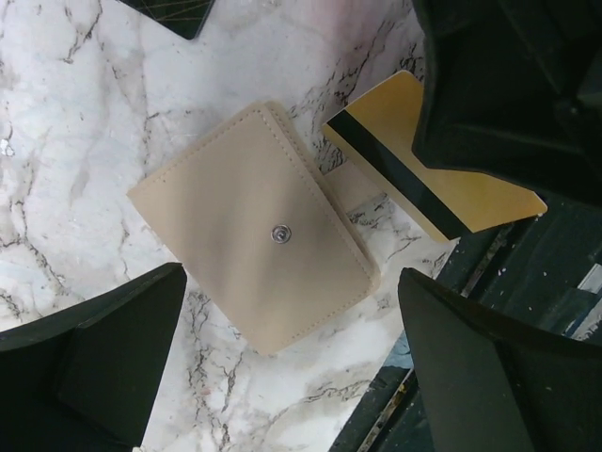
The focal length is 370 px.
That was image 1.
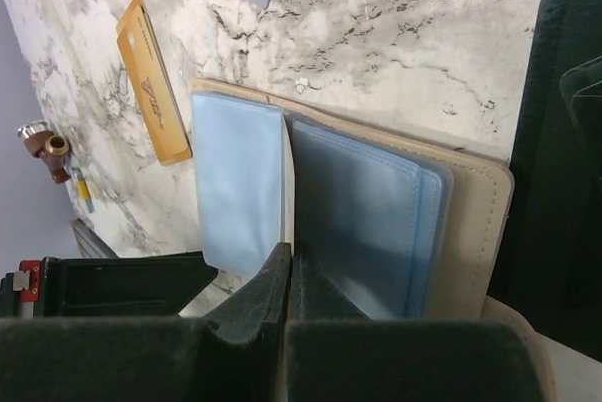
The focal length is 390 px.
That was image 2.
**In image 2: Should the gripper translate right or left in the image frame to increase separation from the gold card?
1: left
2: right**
2

